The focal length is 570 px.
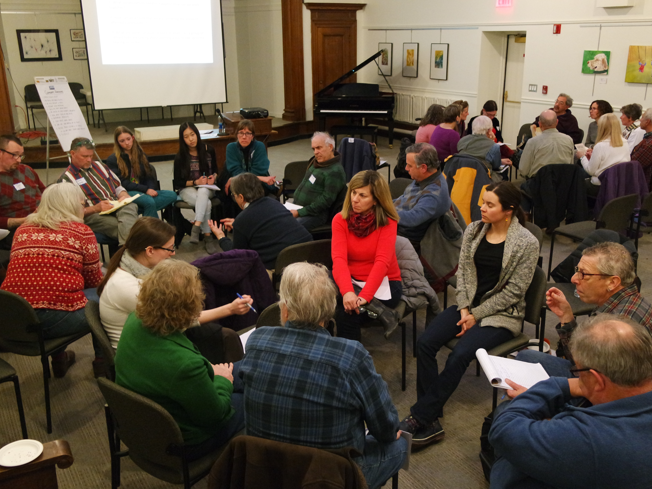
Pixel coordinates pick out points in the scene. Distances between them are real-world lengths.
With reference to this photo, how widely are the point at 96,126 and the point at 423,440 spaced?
383 inches

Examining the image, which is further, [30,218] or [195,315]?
[30,218]

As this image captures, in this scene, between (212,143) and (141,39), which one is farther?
(141,39)

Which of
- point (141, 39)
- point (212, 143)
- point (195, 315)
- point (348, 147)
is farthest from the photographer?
point (141, 39)

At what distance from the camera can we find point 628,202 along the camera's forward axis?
4308 millimetres

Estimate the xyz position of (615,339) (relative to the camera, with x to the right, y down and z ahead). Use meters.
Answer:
(0.80, 0.26, 1.55)

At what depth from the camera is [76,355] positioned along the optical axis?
3.70 metres

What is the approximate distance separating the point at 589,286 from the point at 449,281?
1.12 meters

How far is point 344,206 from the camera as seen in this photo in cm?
331

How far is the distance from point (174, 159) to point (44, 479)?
13.7 feet

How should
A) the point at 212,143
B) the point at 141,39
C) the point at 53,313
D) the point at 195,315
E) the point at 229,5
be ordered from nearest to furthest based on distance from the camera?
the point at 195,315 < the point at 53,313 < the point at 212,143 < the point at 141,39 < the point at 229,5

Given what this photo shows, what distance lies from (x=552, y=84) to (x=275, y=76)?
547cm

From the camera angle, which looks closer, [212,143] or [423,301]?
[423,301]

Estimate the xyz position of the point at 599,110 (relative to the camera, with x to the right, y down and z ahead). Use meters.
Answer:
(3.21, -1.58, 6.61)

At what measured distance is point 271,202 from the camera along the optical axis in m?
3.71

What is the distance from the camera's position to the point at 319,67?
36.1 feet

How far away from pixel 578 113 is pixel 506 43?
200 centimetres

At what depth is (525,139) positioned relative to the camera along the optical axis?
743cm

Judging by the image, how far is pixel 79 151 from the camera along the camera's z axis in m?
4.65

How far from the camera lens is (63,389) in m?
3.35

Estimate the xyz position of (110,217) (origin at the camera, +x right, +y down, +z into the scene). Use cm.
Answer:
(-177, -22, 472)

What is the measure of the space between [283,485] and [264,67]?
1090 cm

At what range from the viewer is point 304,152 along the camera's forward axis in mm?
9982
